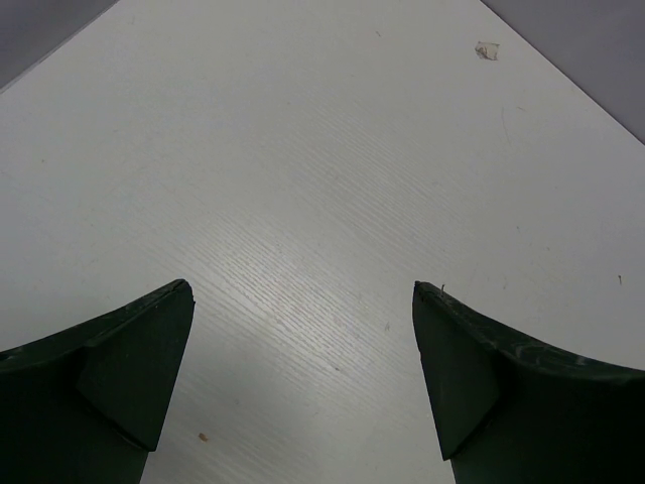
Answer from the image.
<question>Give the straight-line distance between the small white scrap and the tool tip. Tell me briefly.</question>
<answer>Close to 15.0 inches.</answer>
